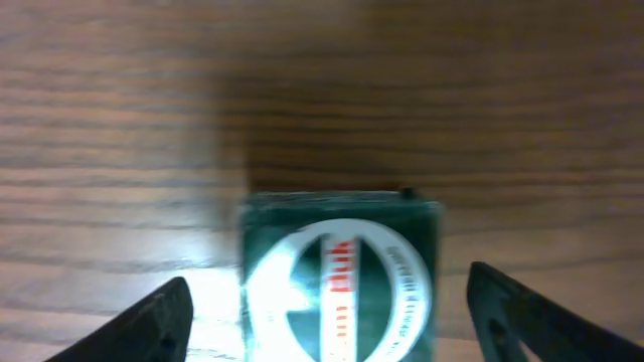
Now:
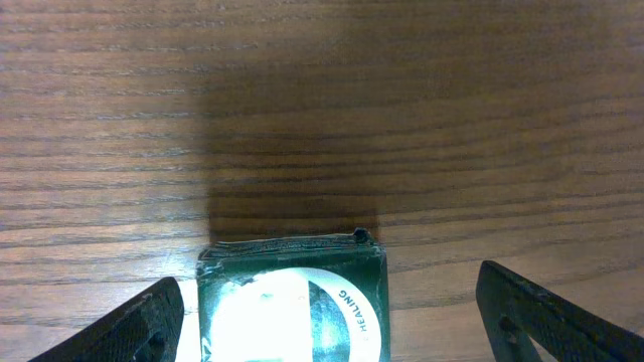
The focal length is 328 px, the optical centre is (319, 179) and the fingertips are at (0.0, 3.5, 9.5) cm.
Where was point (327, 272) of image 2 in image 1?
[377, 223]
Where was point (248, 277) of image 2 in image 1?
[293, 225]
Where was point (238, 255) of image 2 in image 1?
[283, 204]
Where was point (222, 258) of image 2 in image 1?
[266, 206]
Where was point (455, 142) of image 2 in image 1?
[516, 100]
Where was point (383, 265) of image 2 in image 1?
[437, 221]
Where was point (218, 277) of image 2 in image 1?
[263, 224]
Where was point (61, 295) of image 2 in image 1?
[95, 237]
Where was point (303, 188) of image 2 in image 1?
[347, 141]
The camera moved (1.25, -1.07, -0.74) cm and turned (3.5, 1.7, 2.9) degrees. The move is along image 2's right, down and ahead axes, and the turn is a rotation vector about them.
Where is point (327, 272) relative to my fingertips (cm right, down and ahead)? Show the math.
Same point in image 1: (377, 223)
Lens distortion: small
Corrected for the turn = (377, 223) rotated by (-3.5, -1.7, -2.9) degrees = (370, 241)
Shift in x = 370 - 327 = 43 px
Pixels from centre = 370 - 319 = 51 px
Depth = (focal length * move right - pixels from centre * move ahead) / shift = (328 * 1.25 - 51 * (-0.74)) / 43 = (410 - (-37.74)) / 43 = 447.74 / 43 = 10.4 cm
Right of the camera = (x - centre x) * depth / focal length = (327 - 319) * 10.4 / 328 = 0.3 cm
Down from the camera = (y - centre y) * depth / focal length = (272 - 179) * 10.4 / 328 = 2.9 cm
From the fingertips = (right, down, depth) - fingertips = (0.3, 2.9, 10.4) - (0.0, 3.5, 9.5) = (0.3, -0.6, 0.9) cm
Between the fingers? maybe
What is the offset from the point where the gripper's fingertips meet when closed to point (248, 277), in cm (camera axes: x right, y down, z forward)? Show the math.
Same point in image 1: (293, 225)
Lens distortion: small
Corrected for the turn = (293, 225) rotated by (-3.5, -1.7, -2.9) degrees = (286, 247)
Shift in x = 286 - 248 = 38 px
Pixels from centre = 286 - 319 = -33 px
Depth = (focal length * move right - pixels from centre * move ahead) / shift = (328 * 1.25 - (-33) * (-0.74)) / 38 = (410 - 24.42) / 38 = 385.58 / 38 = 10.1 cm
Right of the camera = (x - centre x) * depth / focal length = (248 - 319) * 10.1 / 328 = -2.2 cm
Down from the camera = (y - centre y) * depth / focal length = (277 - 179) * 10.1 / 328 = 3.0 cm
From the fingertips = (right, down, depth) - fingertips = (-2.2, 3.0, 10.1) - (0.0, 3.5, 9.5) = (-2.2, -0.5, 0.6) cm
Between the fingers? maybe
